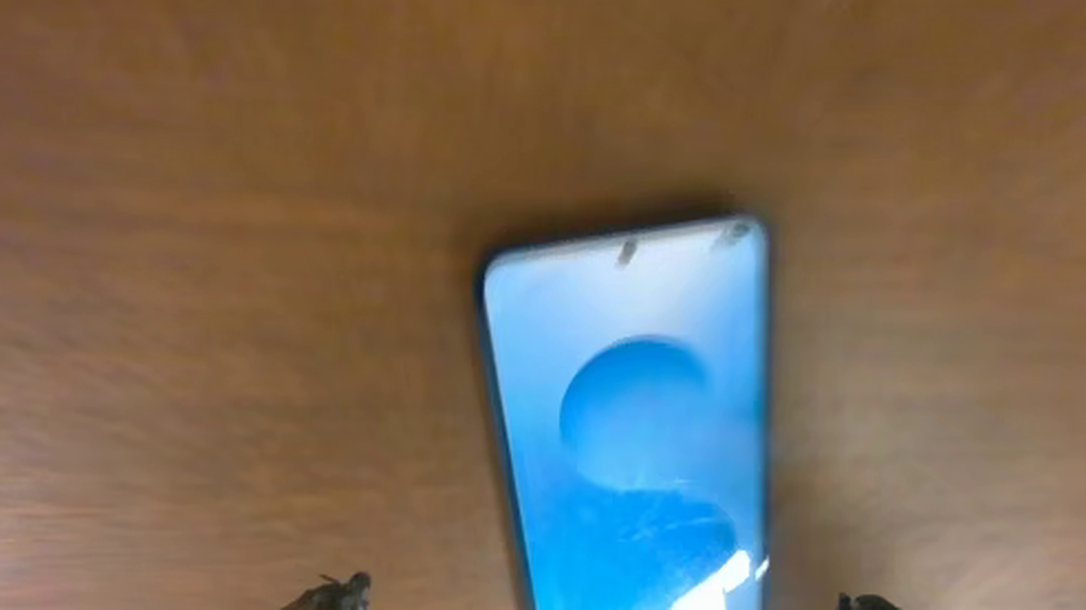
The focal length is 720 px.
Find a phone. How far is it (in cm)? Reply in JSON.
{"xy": [624, 316], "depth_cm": 17.9}
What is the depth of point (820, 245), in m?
0.202
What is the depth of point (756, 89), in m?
0.180
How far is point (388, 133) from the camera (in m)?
0.159
